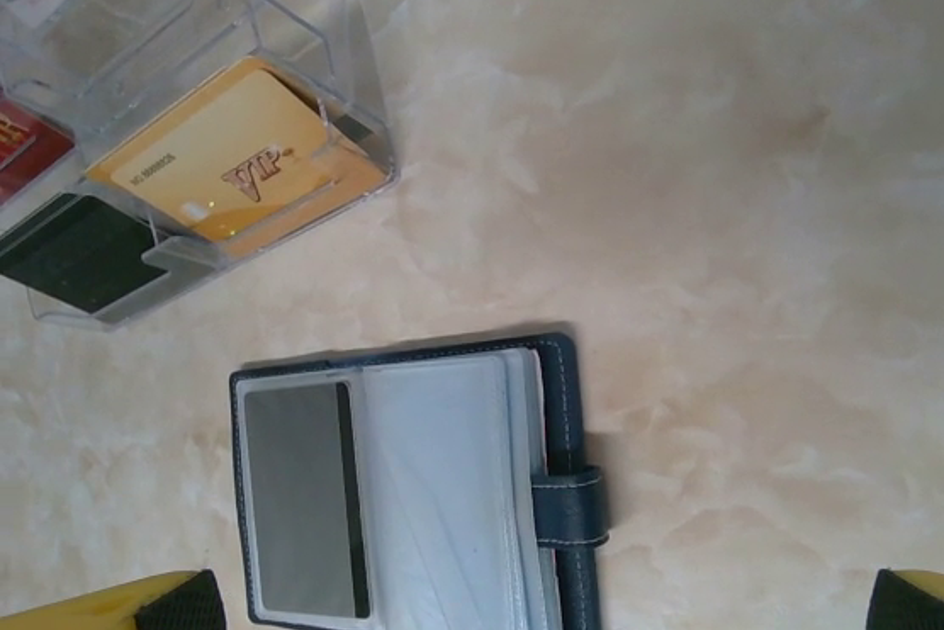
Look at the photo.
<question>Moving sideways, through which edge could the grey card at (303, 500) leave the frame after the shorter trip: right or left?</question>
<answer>left</answer>
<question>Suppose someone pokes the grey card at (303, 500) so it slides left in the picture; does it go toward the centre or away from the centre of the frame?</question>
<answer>away from the centre</answer>
